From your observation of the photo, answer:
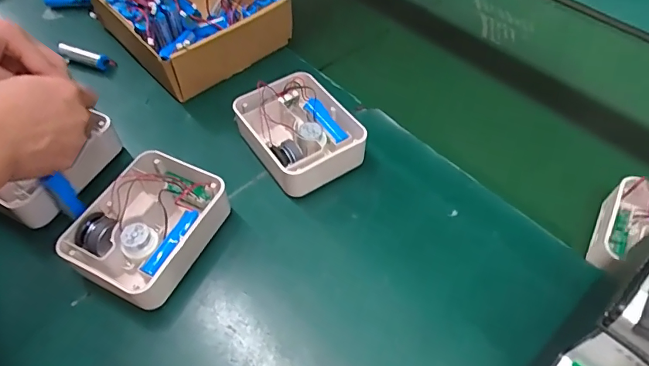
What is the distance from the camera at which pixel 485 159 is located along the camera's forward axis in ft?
1.879

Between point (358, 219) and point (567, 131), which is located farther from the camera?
point (567, 131)

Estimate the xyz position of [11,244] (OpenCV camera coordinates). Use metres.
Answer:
(-0.292, 0.058, 0.415)

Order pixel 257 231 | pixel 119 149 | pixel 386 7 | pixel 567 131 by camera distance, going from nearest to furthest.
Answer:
pixel 257 231 → pixel 119 149 → pixel 567 131 → pixel 386 7

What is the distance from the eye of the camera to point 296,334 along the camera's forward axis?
37.6cm

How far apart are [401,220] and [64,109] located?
312 millimetres

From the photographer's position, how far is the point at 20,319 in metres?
0.378

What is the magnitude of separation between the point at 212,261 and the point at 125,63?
333 mm

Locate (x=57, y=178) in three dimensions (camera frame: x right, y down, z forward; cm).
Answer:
(-23.6, -0.4, 39.3)

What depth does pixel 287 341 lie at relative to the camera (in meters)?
0.373

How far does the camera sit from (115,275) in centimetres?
39.4

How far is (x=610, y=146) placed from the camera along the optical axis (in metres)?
0.526

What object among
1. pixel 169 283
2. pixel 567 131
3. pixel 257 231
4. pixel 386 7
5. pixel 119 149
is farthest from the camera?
pixel 386 7

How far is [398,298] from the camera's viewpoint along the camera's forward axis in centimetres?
40.4

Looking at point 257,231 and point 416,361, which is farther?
point 257,231

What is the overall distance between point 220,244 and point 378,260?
15.0 centimetres

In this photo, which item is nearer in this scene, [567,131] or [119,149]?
[119,149]

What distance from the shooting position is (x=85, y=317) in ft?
1.272

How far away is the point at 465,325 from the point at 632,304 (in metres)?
0.171

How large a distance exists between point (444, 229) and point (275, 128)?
0.704 ft

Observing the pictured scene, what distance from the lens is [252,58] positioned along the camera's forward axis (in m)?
0.574

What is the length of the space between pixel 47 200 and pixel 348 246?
284 mm

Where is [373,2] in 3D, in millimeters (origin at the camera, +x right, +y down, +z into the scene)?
(77, -280, 690)
